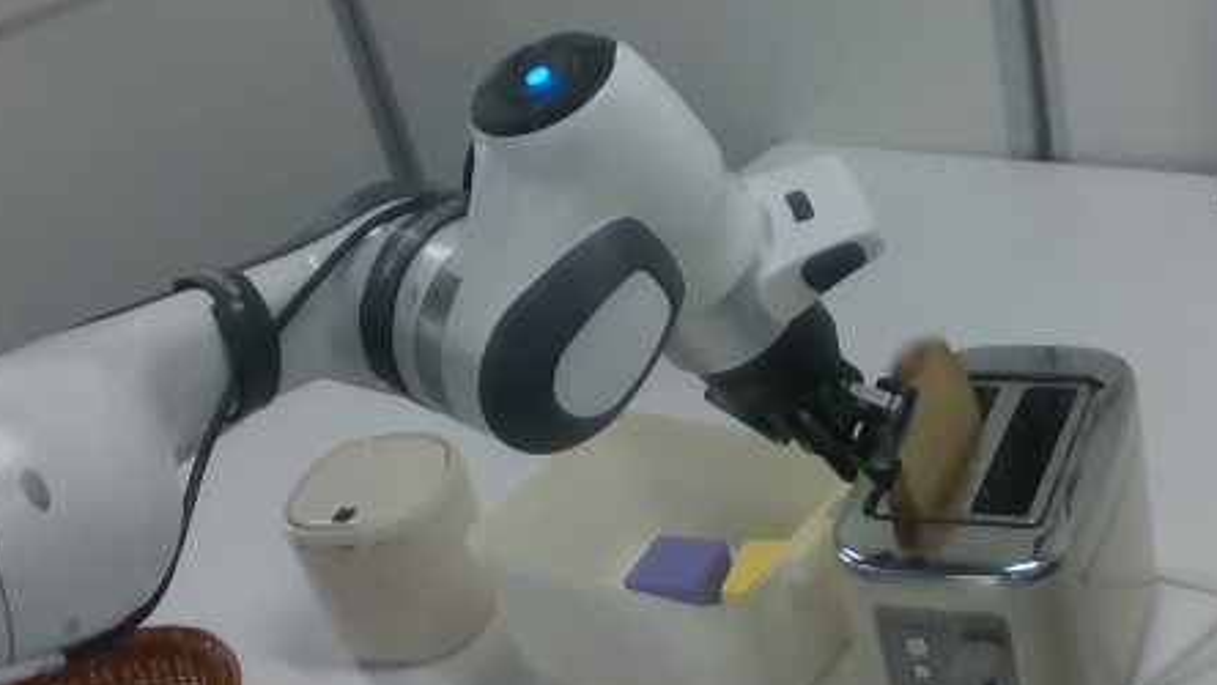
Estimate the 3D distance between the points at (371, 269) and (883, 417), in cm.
28.0
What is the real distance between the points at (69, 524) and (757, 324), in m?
0.349
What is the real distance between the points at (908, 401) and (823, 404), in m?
0.045
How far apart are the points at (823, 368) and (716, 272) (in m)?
0.108
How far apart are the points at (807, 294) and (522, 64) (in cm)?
17.9
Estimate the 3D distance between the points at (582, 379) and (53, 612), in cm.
24.0
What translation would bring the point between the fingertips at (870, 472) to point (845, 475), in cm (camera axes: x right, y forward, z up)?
-1.5, -0.2, -0.2
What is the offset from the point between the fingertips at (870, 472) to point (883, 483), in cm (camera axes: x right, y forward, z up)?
0.6, -1.9, -0.6
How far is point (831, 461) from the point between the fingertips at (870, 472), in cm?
2.9
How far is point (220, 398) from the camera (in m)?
0.729
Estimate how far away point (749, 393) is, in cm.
85.1
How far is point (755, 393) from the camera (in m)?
0.851
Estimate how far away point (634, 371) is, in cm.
73.6
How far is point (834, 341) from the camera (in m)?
0.866
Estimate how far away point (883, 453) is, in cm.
91.3
